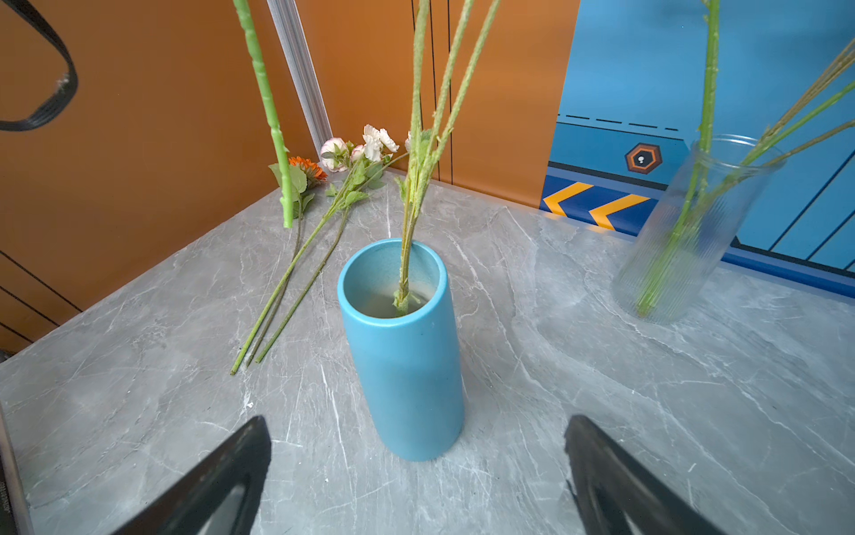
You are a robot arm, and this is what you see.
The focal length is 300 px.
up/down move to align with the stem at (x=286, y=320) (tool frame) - 8 in down.
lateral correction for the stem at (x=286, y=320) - Left.
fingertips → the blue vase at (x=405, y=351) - 3 in.
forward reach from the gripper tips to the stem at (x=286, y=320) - 12 in.
